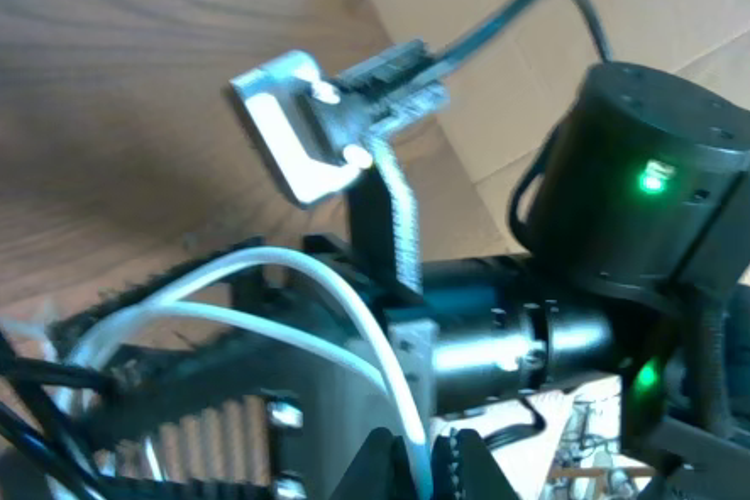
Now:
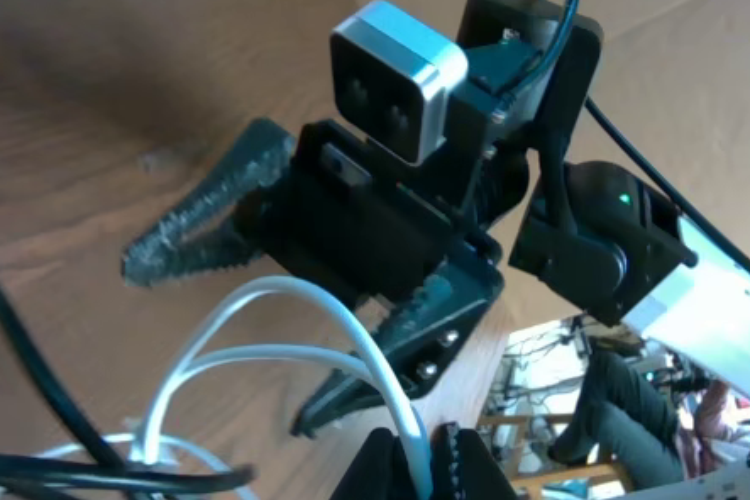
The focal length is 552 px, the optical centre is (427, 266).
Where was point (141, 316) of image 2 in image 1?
hidden
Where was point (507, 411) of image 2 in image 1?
[583, 462]
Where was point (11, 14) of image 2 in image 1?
[57, 110]
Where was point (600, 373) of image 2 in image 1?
hidden
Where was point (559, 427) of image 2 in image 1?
[641, 482]
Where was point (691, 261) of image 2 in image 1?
moved
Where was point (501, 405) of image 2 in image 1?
[577, 456]
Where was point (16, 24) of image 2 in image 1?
[61, 119]
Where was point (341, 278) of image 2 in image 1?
hidden
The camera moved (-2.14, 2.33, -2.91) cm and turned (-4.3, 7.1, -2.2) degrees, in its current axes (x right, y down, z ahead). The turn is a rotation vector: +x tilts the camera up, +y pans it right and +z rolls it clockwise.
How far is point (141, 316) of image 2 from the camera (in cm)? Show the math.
In image 1: hidden, so can't triangulate
Depth by eye ≈ 40.9 cm
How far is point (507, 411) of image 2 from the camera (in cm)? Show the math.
In image 1: (583, 462)
Lens distortion: small
With the camera's turn undone = (583, 462) rotated by (4.3, -7.1, 2.2) degrees = (502, 416)
Parallax in x = 502 − 507 = -5 px, too small to triangulate
Depth by eye ≈ 276.8 cm
